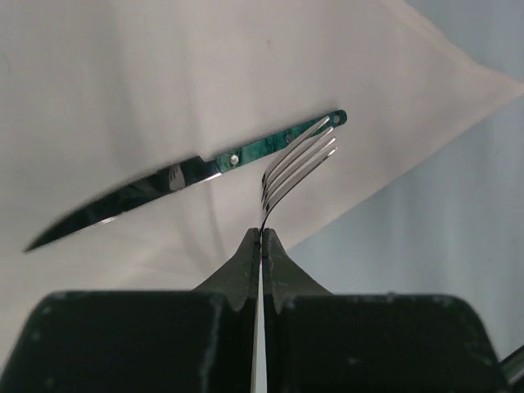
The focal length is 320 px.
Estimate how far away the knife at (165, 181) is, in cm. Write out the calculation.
Real span ~ 20.1 cm
Edges: (40, 234), (319, 118)
Span in the image = sqrt((319 - 40)**2 + (234 - 118)**2) = 302 px
Distance = focal length * real span / span in the image = 320 * 20.1 / 302 = 21.3 cm
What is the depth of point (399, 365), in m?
0.030
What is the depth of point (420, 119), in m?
0.310
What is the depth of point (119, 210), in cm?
19.0
